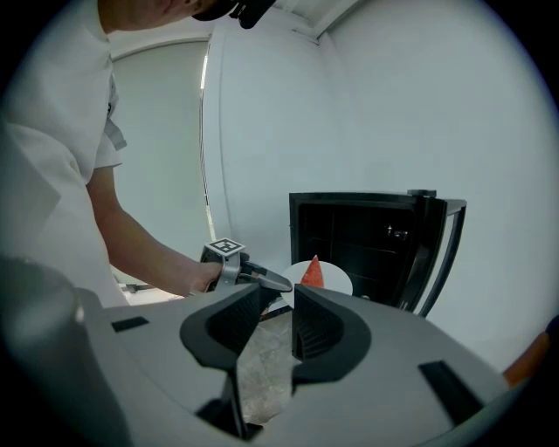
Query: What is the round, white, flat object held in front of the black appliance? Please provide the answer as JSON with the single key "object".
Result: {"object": "plate"}
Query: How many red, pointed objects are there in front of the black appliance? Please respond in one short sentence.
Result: There is one red, pointed object.
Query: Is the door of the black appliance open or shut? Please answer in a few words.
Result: It is open.
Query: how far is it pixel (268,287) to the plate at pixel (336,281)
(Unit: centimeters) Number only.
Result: 14.1
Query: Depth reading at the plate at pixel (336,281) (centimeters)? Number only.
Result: 25.0
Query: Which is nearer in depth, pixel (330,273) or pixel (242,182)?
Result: pixel (330,273)
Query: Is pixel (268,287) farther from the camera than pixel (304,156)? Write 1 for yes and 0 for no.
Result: 0
